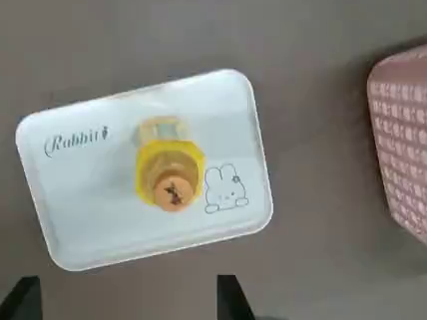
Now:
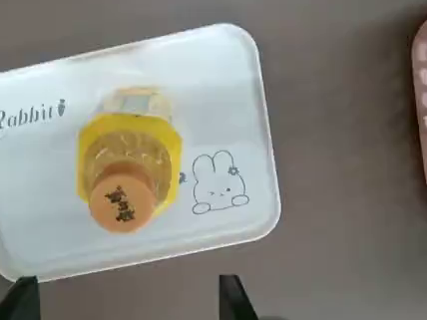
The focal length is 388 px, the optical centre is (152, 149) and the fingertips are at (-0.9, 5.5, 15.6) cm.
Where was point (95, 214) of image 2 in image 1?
[157, 202]
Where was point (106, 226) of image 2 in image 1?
[164, 208]
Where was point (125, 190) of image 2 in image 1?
[176, 186]
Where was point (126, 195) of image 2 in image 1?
[177, 189]
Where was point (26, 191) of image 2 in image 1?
[76, 197]
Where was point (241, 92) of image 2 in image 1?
[241, 119]
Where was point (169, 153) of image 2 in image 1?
[197, 164]
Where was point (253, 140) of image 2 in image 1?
[251, 155]
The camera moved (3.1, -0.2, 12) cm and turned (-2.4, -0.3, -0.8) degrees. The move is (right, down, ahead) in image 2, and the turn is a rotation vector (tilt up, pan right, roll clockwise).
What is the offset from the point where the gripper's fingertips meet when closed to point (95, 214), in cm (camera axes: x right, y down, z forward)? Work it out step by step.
Same point in image 1: (157, 202)
Lens distortion: small
Without the rotation = (157, 202) rotated by (2.4, 0.3, 0.8) degrees = (158, 186)
Shift in x = 158 − 95 = 63 px
Pixels from centre = 158 − 152 = 6 px
Depth = (focal length × move right − pixels from centre × move ahead) / shift = (388 × 3.1 − 6 × 12) / 63 = (1202.8 − 72) / 63 = 1130.8 / 63 = 17.9 cm
Right of the camera = (x − centre x) × depth / focal length = (95 − 152) × 17.9 / 388 = -2.6 cm
Down from the camera = (y − centre y) × depth / focal length = (214 − 149) × 17.9 / 388 = 3.0 cm
Offset = (right, down, depth) − fingertips = (-2.6, 3.0, 17.9) − (-0.9, 5.5, 15.6) = (-1.7, -2.5, 2.3) cm
Between the fingers? no
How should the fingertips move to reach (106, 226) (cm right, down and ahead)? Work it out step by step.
Same point in image 1: (164, 208)
Lens distortion: small
Without the rotation = (164, 208) rotated by (2.4, 0.3, 0.8) degrees = (165, 192)
Shift in x = 165 − 106 = 59 px
Pixels from centre = 165 − 152 = 13 px
Depth = (focal length × move right − pixels from centre × move ahead) / shift = (388 × 3.1 − 13 × 12) / 59 = (1202.8 − 156) / 59 = 1046.8 / 59 = 17.7 cm
Right of the camera = (x − centre x) × depth / focal length = (106 − 152) × 17.7 / 388 = -2.1 cm
Down from the camera = (y − centre y) × depth / focal length = (226 − 149) × 17.7 / 388 = 3.5 cm
Offset = (right, down, depth) − fingertips = (-2.1, 3.5, 17.7) − (-0.9, 5.5, 15.6) = (-1.2, -2.0, 2.1) cm
Between the fingers? no
